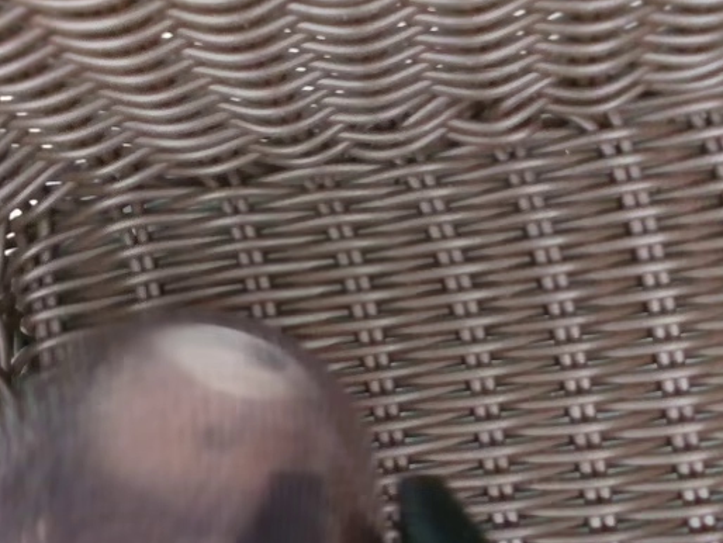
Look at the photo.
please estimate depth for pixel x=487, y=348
Approx. 0.249 m
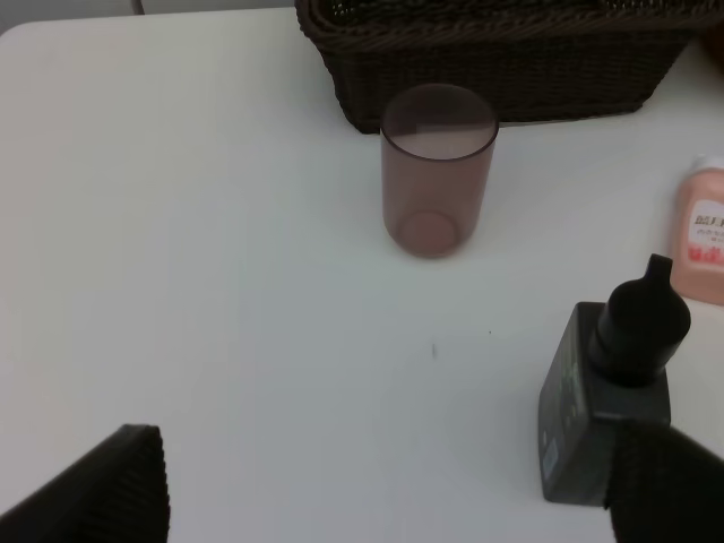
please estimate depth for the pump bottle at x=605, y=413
Approx. 0.264 m
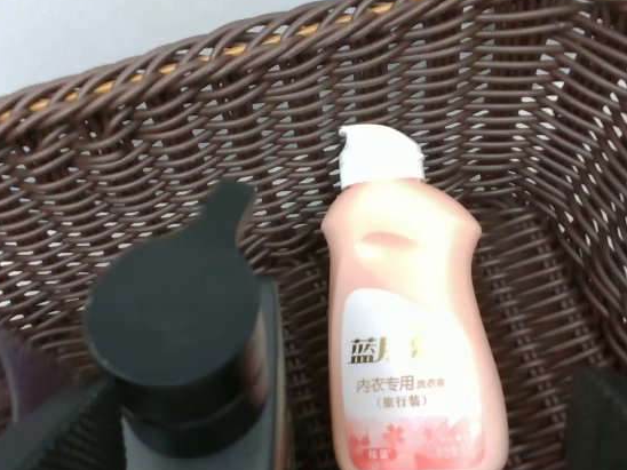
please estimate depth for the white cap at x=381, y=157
Approx. 0.230 m
